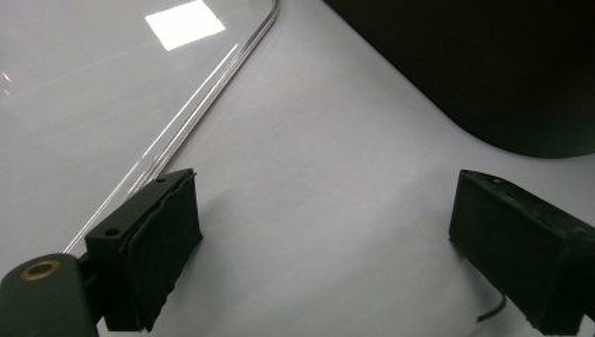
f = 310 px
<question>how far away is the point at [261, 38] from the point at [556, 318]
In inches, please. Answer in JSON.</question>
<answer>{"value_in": 5.6}</answer>
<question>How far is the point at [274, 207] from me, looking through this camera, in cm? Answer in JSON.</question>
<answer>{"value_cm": 10.5}</answer>
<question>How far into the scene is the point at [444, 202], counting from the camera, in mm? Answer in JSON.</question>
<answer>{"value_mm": 105}</answer>
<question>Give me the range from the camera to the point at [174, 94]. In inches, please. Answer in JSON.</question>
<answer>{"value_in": 5.0}</answer>
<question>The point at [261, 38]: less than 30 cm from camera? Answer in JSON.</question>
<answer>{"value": true}</answer>
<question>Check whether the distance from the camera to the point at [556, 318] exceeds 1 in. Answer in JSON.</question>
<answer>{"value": true}</answer>
